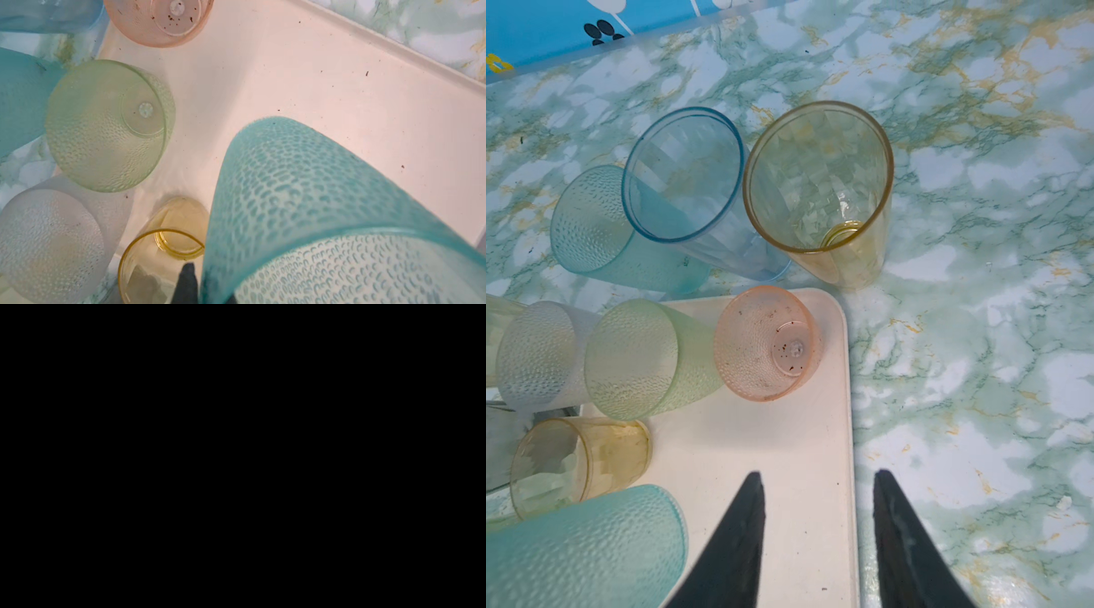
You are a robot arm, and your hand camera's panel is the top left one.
Please report the distance between the lens and the surface at column 0, row 142. No need to be exact. Write numbers in words. Answer: seventeen centimetres
What's the distance to the surface at column 196, row 80 from the camera position? No need to be exact. Write numbers in words. Answer: twenty-seven centimetres
Say whether the surface at column 346, row 62 is located less than 10 centimetres from the camera that shot this. Answer: no
How far does the surface at column 248, row 74 lie from the point of view of this shot? No need to be exact. Write numbers in words. Answer: twenty-seven centimetres
Looking at this photo, is the surface at column 17, row 9 or the surface at column 452, row 160 farther from where the picture was taken? Answer: the surface at column 452, row 160
